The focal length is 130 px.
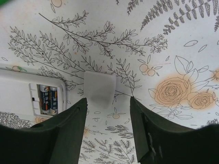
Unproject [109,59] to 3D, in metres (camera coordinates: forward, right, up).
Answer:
(0.139, 0.000, 0.025)

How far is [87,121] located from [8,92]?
3.92 inches

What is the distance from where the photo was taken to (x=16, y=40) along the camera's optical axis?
0.430 ft

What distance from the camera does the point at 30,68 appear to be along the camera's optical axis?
14.7 cm

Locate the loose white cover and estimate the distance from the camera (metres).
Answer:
(99,88), 0.157 metres

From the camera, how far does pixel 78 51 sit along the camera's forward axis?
135 millimetres

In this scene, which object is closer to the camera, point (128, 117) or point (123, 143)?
point (128, 117)

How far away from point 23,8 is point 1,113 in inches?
5.85

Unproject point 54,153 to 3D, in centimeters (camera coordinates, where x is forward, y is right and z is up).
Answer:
(6.4, -2.7, -3.4)

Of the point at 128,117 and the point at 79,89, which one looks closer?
the point at 79,89

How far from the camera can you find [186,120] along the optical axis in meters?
0.181

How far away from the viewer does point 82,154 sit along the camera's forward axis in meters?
0.233

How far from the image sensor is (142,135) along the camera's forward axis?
0.091 metres

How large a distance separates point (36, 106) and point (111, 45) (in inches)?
4.37

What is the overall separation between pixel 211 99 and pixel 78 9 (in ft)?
0.585

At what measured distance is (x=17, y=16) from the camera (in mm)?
120

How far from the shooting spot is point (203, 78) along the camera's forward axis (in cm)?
14.7
